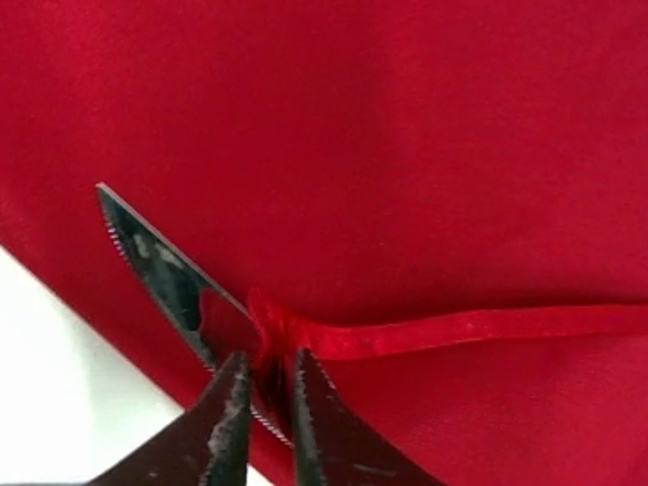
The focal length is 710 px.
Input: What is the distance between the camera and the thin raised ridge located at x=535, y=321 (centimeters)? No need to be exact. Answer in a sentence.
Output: From where the picture was taken, the thin raised ridge located at x=535, y=321 is about 20 cm away.
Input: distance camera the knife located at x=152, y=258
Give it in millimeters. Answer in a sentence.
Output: From where the picture was taken, the knife located at x=152, y=258 is about 162 mm away.
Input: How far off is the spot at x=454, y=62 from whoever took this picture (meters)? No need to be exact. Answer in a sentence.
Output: The range from the camera to the spot at x=454, y=62 is 0.19 m.
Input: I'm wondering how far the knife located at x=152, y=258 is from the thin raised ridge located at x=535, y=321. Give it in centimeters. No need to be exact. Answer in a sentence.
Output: The actual distance between the thin raised ridge located at x=535, y=321 and the knife located at x=152, y=258 is close to 11 cm.
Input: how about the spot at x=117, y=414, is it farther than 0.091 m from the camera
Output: yes
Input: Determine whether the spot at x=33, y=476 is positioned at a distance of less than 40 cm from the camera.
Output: yes
